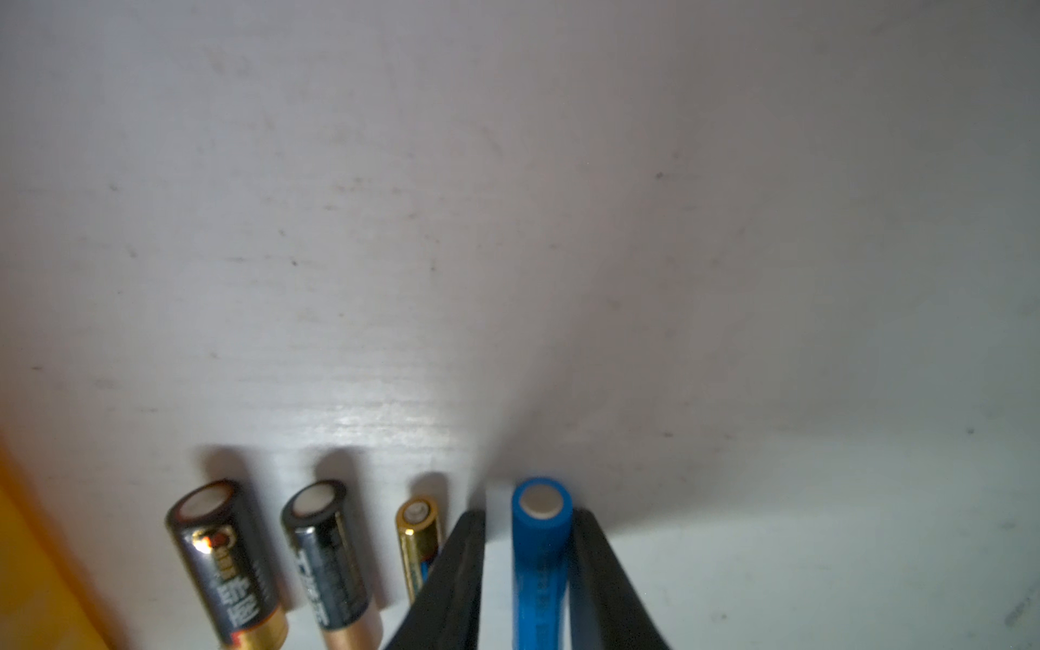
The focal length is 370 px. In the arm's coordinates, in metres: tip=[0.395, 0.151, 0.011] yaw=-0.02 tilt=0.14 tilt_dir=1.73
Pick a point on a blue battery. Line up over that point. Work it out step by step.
Blue battery: at (540, 556)
Spot straight below the gripper: (520, 531)
Error right in the picture ~ 0.004 m
Error up in the picture ~ 0.006 m (as if seen from straight overhead; perspective puts the point's pixel below the landing spot)
Picture right, in the arm's axes = (cos(yaw), sin(yaw)) = (cos(-0.02), sin(-0.02)) = (1.000, -0.020)
Picture up, in the arm's axes = (-sin(yaw), cos(yaw)) = (0.020, 1.000)
Move = error right * picture right + error up * picture up = 0.004 * (1.000, -0.020) + 0.006 * (0.020, 1.000) = (0.004, 0.006) m
New position = tip + move = (0.395, 0.151) + (0.004, 0.006) = (0.399, 0.157) m
Length of the move = sqrt(0.004**2 + 0.006**2) = 0.007 m
Lined up to begin with (within 0.02 m)? 0.007 < 0.02, so yes
